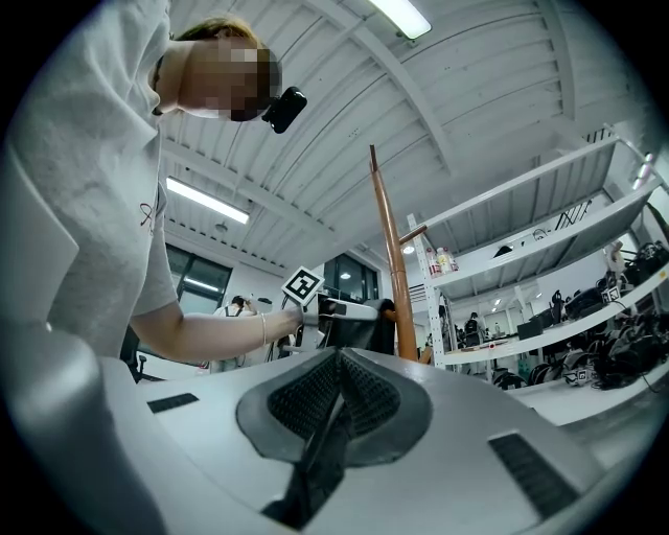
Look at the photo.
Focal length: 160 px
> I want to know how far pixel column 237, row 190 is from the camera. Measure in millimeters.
about 1683mm
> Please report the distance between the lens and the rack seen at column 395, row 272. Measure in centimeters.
about 30.7cm
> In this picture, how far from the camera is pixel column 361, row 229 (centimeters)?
about 226.9cm
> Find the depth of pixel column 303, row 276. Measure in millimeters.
about 310mm
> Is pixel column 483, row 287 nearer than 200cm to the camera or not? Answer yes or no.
yes
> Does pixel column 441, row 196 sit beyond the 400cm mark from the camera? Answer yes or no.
no
